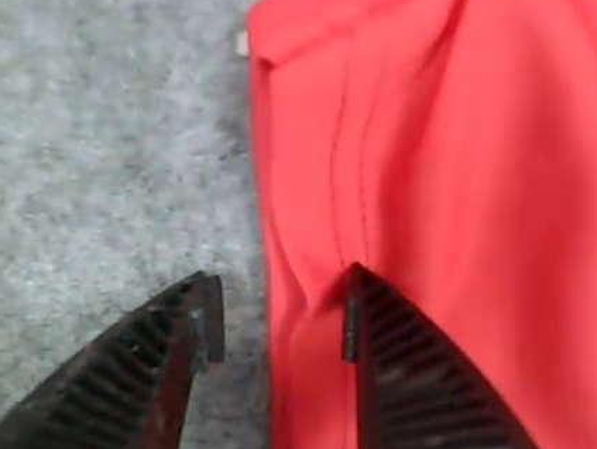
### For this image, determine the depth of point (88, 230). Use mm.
118 mm.

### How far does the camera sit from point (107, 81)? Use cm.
10.5 cm.

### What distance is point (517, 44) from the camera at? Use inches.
4.3 in.

